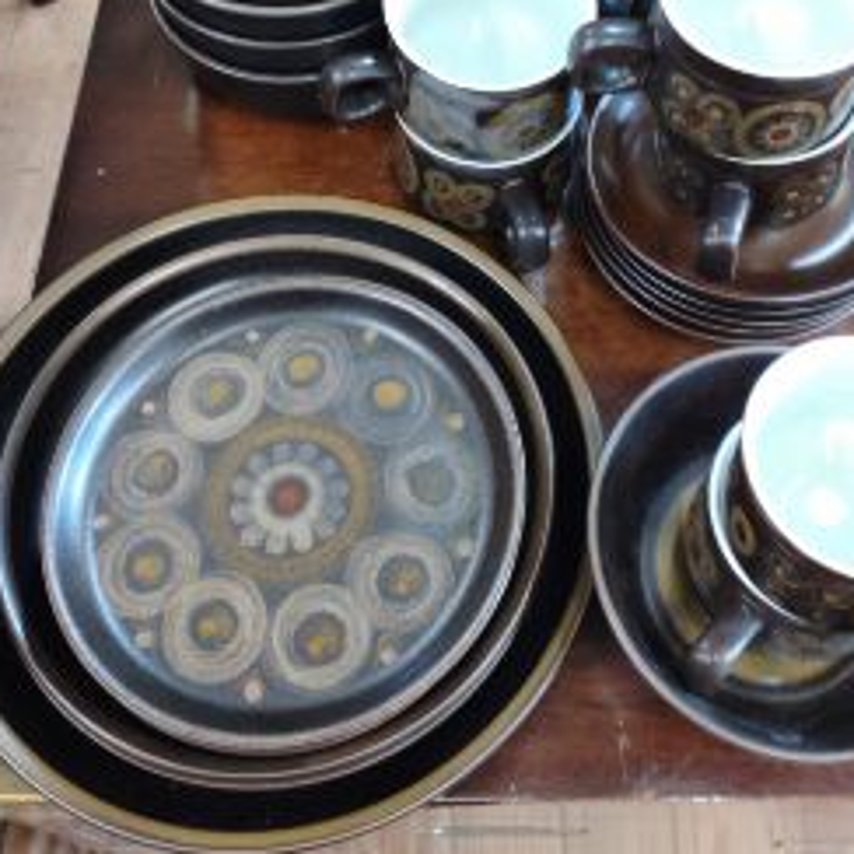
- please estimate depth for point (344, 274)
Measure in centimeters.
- 84.6 centimeters
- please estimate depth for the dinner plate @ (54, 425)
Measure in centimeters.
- 80.8 centimeters
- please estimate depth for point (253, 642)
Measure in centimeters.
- 78.7 centimeters
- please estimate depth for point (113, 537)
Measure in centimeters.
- 80.2 centimeters
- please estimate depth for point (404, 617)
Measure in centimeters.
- 79.0 centimeters
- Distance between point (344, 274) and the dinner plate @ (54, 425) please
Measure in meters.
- 0.133 meters
